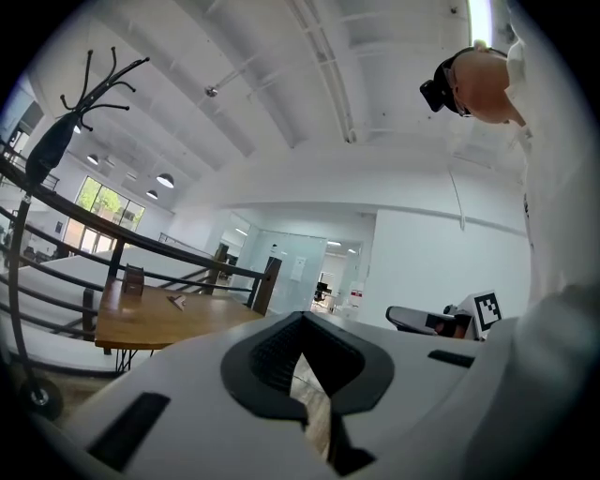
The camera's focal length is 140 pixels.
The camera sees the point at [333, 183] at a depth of 6.4 ft.
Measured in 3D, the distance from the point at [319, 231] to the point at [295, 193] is 6.9 ft.
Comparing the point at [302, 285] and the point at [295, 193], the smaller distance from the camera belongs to the point at [295, 193].
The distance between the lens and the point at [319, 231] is 13.6 ft.
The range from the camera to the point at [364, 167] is 6.0 ft.
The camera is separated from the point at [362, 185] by 5.8 ft.
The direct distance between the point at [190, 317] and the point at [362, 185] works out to 7.3 ft.
